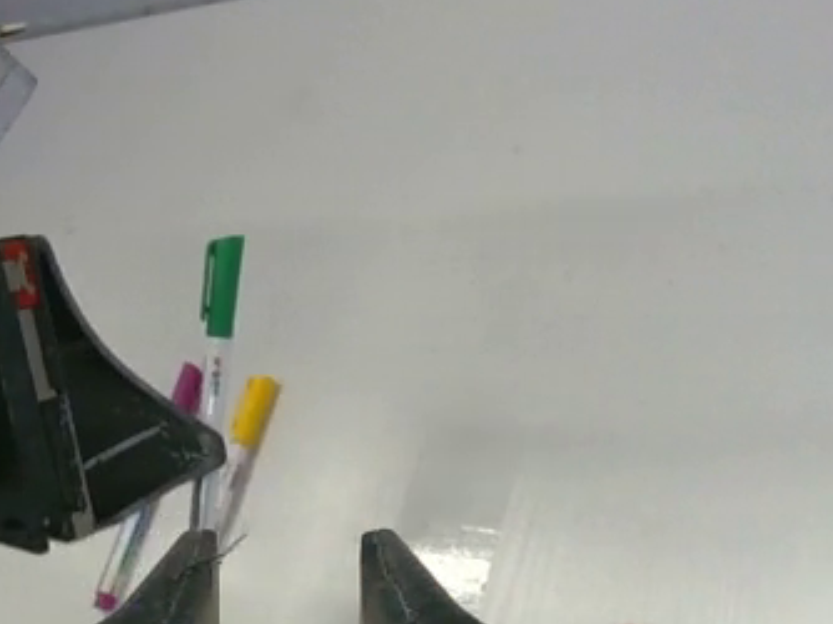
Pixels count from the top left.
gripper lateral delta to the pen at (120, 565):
left: 3.4 inches
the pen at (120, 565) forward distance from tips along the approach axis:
7.2 inches
